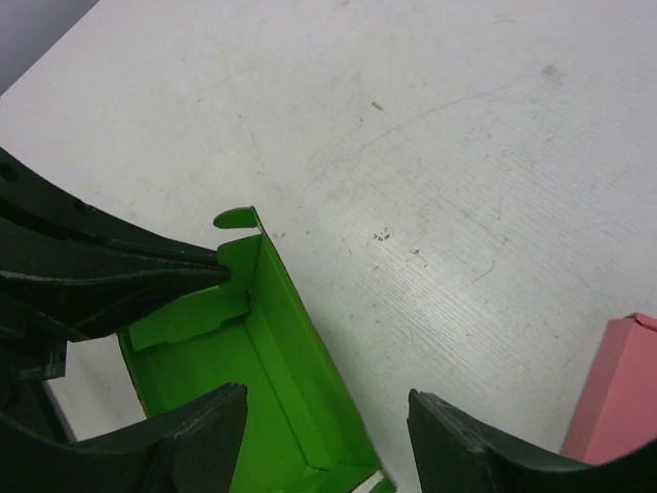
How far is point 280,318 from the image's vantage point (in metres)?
0.23

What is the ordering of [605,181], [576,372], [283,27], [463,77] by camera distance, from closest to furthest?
1. [576,372]
2. [605,181]
3. [463,77]
4. [283,27]

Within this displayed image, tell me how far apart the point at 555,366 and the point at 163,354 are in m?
0.23

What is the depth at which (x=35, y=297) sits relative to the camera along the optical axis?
0.17 metres

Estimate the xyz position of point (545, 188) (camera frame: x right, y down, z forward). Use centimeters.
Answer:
(14.1, -3.7, 25.9)

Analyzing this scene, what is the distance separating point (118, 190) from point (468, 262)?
0.31 metres

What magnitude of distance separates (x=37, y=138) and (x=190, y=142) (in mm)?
201

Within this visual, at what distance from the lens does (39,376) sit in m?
0.19

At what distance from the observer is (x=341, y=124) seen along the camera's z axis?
1.053ft

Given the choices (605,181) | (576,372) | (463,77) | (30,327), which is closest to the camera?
(30,327)

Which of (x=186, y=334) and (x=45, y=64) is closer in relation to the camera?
(x=186, y=334)

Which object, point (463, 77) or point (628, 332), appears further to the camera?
point (463, 77)

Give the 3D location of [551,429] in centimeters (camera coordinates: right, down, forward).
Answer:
(12.2, 10.0, 21.7)

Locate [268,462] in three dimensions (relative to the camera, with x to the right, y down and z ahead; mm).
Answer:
(-35, 130, 240)

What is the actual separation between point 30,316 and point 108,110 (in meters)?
0.31

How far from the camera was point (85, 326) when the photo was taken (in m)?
0.20

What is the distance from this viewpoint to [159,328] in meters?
0.24

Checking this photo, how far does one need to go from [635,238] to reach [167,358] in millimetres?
293

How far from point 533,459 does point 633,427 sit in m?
0.17

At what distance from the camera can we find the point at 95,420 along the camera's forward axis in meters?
0.30

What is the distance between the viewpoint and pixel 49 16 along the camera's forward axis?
49.5 centimetres

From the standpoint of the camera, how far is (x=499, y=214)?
263 mm

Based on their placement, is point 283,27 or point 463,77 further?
point 283,27
